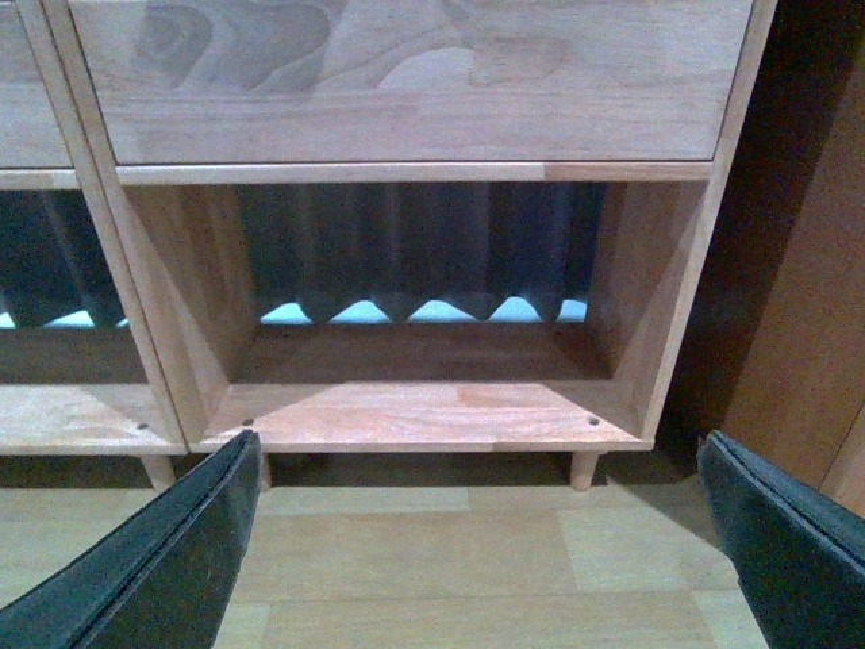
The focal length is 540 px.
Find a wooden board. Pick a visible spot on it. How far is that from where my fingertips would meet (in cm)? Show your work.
Where the fingertips would meet: pixel (474, 451), depth ≈ 10.0 cm
Wooden board: pixel (203, 80), depth ≈ 44.5 cm
Forward = object depth - fingertip depth = 44.5 - 10.0 = 34.5 cm
Right of the fingertips ≈ -19.9 cm
Down from the fingertips ≈ -23.1 cm
Total distance = sqrt(forward^2 + right^2 + down^2) = sqrt(34.5^2 + (-19.9)^2 + (-23.1)^2) = 46.0 cm
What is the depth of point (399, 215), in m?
0.858
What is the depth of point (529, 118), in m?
0.463
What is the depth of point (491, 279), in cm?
91.9
